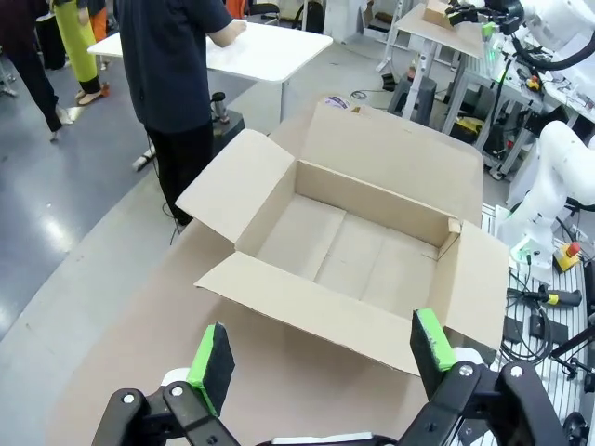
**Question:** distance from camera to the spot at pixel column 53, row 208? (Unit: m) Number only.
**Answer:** 1.76

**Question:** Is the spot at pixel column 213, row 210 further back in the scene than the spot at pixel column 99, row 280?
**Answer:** no

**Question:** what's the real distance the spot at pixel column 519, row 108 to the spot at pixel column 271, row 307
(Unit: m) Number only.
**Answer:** 2.86

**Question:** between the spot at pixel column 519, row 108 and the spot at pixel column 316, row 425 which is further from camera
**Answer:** spot at pixel column 519, row 108

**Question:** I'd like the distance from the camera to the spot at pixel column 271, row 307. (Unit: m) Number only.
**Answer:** 0.41

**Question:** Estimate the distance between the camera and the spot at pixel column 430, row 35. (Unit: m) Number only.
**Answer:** 1.76

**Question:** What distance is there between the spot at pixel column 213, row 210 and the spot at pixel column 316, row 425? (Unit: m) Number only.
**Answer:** 0.38

